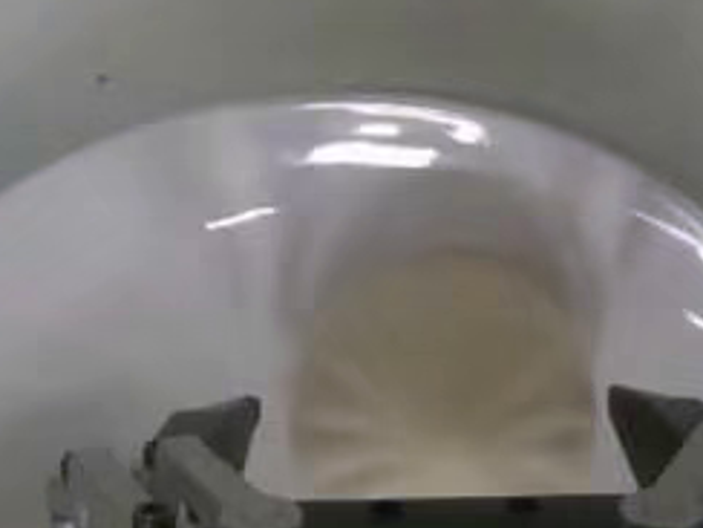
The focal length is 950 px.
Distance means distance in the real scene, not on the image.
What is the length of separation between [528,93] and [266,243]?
3.51 inches

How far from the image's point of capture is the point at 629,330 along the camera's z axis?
0.262 metres

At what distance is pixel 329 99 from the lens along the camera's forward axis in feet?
0.797

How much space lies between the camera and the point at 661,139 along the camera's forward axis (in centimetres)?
27.7

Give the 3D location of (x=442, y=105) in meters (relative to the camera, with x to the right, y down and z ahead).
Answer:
(0.024, -0.042, 0.246)

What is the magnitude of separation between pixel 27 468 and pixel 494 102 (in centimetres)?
16.0

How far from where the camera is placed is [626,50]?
27.6cm

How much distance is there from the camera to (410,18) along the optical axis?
27.2cm

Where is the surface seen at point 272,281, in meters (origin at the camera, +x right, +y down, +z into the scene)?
(-0.021, 0.004, 0.255)

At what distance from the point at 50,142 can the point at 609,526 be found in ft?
0.589

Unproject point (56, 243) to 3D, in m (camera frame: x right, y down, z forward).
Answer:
(-0.073, -0.005, 0.241)

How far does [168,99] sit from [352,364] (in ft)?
0.293

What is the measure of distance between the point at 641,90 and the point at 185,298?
0.145 meters

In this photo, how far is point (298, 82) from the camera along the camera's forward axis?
269 mm

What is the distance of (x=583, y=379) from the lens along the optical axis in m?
0.259

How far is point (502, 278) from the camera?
0.256 m

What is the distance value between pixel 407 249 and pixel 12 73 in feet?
0.387

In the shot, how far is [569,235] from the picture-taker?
0.257m
